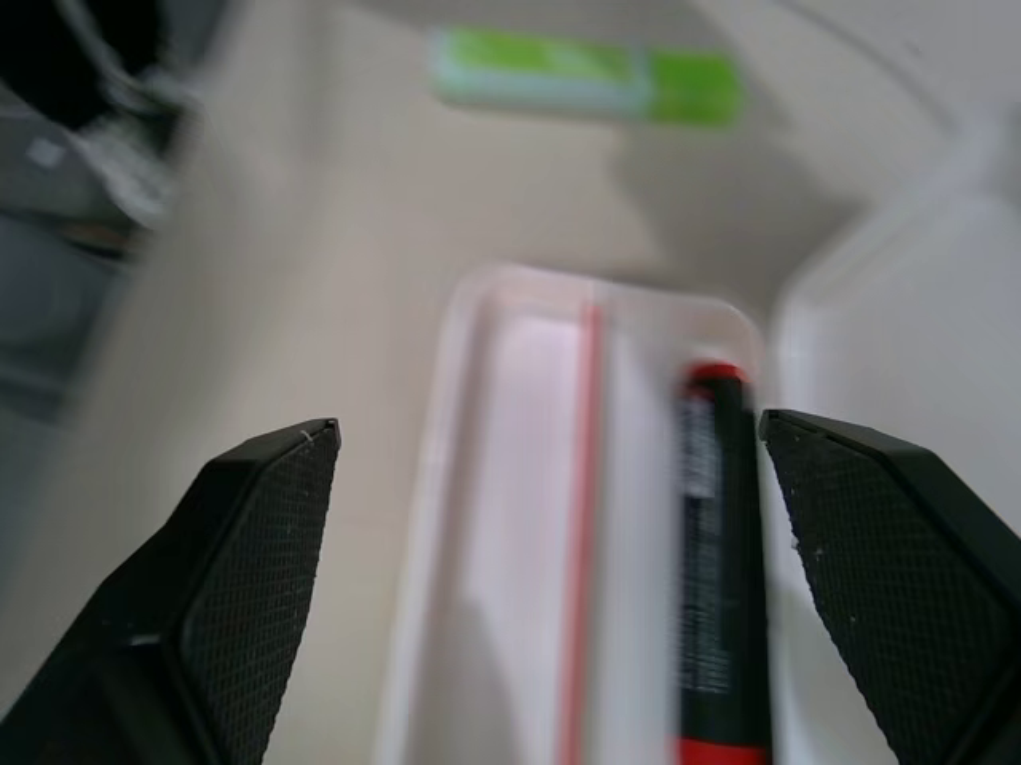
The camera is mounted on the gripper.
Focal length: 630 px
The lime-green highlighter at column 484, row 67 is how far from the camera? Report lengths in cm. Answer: It's roughly 21 cm from the lens.
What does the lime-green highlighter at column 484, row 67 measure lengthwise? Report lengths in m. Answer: It measures roughly 0.11 m.
